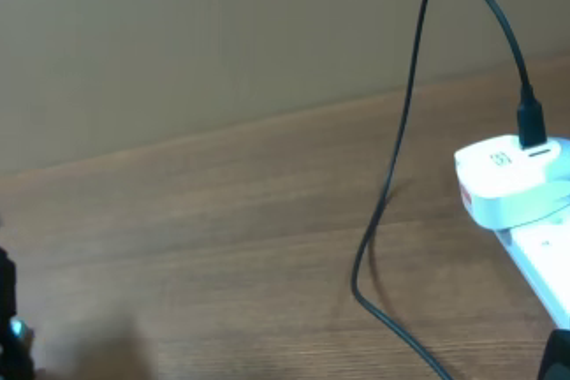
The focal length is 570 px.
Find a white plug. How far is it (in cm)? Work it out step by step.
Location: (519, 182)
Endpoints: (510, 136), (536, 218)
Size in pixels = sqrt((536 - 510)^2 + (218 - 136)^2) = 86 px
Real size ≈ 5.1 cm
Distance = focal length * real size / size in pixels = 570 * 5.1 / 86 = 33.8 cm
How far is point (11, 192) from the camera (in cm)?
72.5
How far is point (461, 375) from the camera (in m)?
0.29
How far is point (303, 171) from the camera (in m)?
0.52
